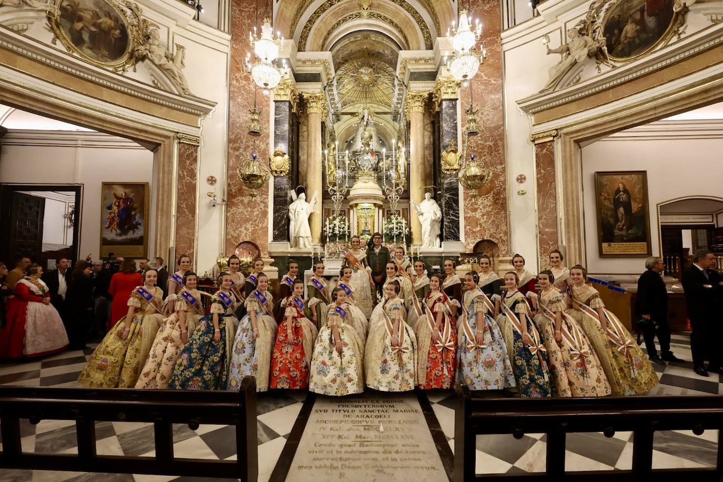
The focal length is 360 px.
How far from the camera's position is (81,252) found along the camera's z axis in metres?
11.0

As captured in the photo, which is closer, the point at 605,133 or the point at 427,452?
the point at 427,452

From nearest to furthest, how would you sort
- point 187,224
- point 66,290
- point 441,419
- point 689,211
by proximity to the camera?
point 441,419 → point 66,290 → point 187,224 → point 689,211

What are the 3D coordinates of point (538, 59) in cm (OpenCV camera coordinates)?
(452, -464, 923)

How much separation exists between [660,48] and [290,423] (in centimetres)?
911

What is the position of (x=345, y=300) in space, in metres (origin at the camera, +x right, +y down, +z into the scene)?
(-0.19, 0.71, 4.30)

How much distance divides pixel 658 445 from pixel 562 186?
6847 mm

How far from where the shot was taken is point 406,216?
17.0m

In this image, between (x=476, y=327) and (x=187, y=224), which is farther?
(x=187, y=224)

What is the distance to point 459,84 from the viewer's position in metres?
10.5

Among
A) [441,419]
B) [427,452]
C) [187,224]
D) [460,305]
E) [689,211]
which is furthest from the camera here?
[689,211]

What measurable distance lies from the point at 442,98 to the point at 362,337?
8712 millimetres

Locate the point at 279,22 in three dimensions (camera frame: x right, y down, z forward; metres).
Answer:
(-2.54, -6.76, 11.21)

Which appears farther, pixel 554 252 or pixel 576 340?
pixel 554 252

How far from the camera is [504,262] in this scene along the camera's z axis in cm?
797

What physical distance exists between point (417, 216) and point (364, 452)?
30.8 feet

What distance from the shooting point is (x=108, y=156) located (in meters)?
11.3

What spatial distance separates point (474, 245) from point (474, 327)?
6.38 m

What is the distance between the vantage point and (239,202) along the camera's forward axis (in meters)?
10.1

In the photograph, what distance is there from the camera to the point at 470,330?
4.04 metres

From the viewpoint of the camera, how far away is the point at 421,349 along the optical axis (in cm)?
419

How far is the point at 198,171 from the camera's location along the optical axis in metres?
9.45

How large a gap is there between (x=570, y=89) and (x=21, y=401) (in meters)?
10.2
